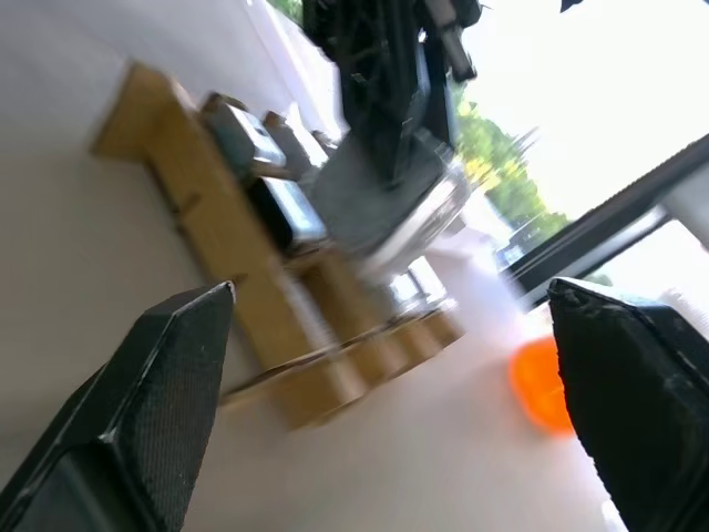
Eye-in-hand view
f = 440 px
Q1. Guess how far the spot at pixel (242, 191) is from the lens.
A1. 20.4 cm from the camera.

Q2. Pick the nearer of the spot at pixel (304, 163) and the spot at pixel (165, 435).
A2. the spot at pixel (165, 435)

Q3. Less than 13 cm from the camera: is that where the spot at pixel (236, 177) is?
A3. no

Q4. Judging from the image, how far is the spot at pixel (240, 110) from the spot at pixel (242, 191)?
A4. roughly 5.1 cm

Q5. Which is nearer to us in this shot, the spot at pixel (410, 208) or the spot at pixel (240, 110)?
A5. The spot at pixel (410, 208) sits closer.

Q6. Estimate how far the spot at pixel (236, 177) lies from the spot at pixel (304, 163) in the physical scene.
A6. Roughly 4.6 cm.

